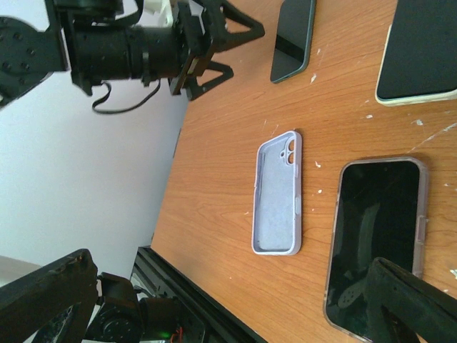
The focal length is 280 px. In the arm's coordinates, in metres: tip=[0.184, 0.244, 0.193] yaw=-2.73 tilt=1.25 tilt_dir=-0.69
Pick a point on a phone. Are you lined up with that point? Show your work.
Phone: at (381, 204)
Spot straight below the gripper: (454, 296)
Error right in the image ≈ -0.023 m
Error up in the image ≈ 0.073 m
Image right, in the arm's axes = (cos(yaw), sin(yaw)) = (cos(-2.73), sin(-2.73)) = (-0.916, -0.400)
Image up, in the arm's axes = (-sin(yaw), cos(yaw)) = (0.400, -0.916)
Move = error right * image right + error up * image up = -0.023 * (-0.916, -0.400) + 0.073 * (0.400, -0.916) = (0.050, -0.058) m
Target = tip + move = (0.184, 0.244) + (0.050, -0.058) = (0.234, 0.186) m
Distance to move = sqrt(0.050^2 + (-0.058)^2) = 0.077 m
Lined up (within 0.02 m)? 0.077 >= 0.02, so no
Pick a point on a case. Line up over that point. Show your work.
Case: at (276, 221)
Spot straight below the gripper: (454, 296)
Error right in the image ≈ -0.154 m
Error up in the image ≈ 0.098 m
Image right, in the arm's axes = (cos(yaw), sin(yaw)) = (cos(-2.73), sin(-2.73)) = (-0.916, -0.400)
Image up, in the arm's axes = (-sin(yaw), cos(yaw)) = (0.400, -0.916)
Move = error right * image right + error up * image up = -0.154 * (-0.916, -0.400) + 0.098 * (0.400, -0.916) = (0.180, -0.028) m
Target = tip + move = (0.184, 0.244) + (0.180, -0.028) = (0.364, 0.216) m
Distance to move = sqrt(0.180^2 + (-0.028)^2) = 0.182 m
Lined up already (within 0.02 m)? 0.182 >= 0.02, so no
